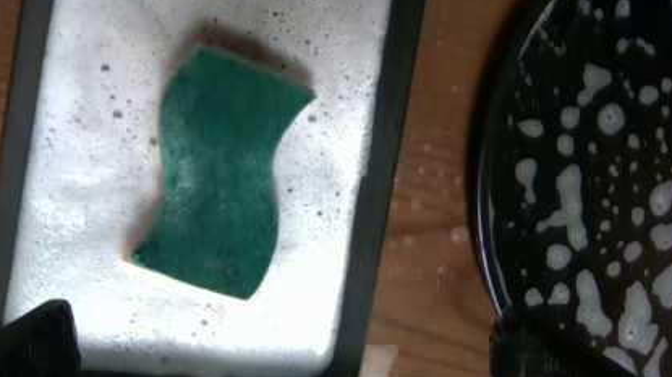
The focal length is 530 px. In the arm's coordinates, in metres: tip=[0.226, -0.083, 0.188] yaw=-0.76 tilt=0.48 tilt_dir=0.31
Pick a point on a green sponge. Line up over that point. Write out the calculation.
Green sponge: pixel (222, 170)
Where the gripper would land: (200, 198)
Gap right in the picture ≈ 0.010 m
Gap up in the picture ≈ 0.014 m
Picture right, in the arm's axes = (cos(yaw), sin(yaw)) = (cos(-0.76), sin(-0.76)) = (0.725, -0.689)
Picture up, in the arm's axes = (-sin(yaw), cos(yaw)) = (0.689, 0.725)
Move = gap right × picture right + gap up × picture up = 0.010 × (0.725, -0.689) + 0.014 × (0.689, 0.725) = (0.017, 0.003) m
Target = tip + move = (0.226, -0.083) + (0.017, 0.003) = (0.243, -0.080) m
Length of the move = √(0.017² + 0.003²) = 0.017 m
Already lined up (within 0.02 m)? 0.017 < 0.02, so yes
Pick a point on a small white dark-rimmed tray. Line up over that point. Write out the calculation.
Small white dark-rimmed tray: pixel (399, 96)
Where the gripper would land: (200, 198)
Gap right in the picture ≈ 0.111 m
Gap up in the picture ≈ 0.053 m
Picture right, in the arm's axes = (cos(yaw), sin(yaw)) = (cos(-0.76), sin(-0.76)) = (0.725, -0.689)
Picture up, in the arm's axes = (-sin(yaw), cos(yaw)) = (0.689, 0.725)
Move = gap right × picture right + gap up × picture up = 0.111 × (0.725, -0.689) + 0.053 × (0.689, 0.725) = (0.117, -0.038) m
Target = tip + move = (0.226, -0.083) + (0.117, -0.038) = (0.343, -0.121) m
Length of the move = √(0.117² + (-0.038)²) = 0.123 m
Already lined up (within 0.02 m)? 0.123 ≥ 0.02, so no
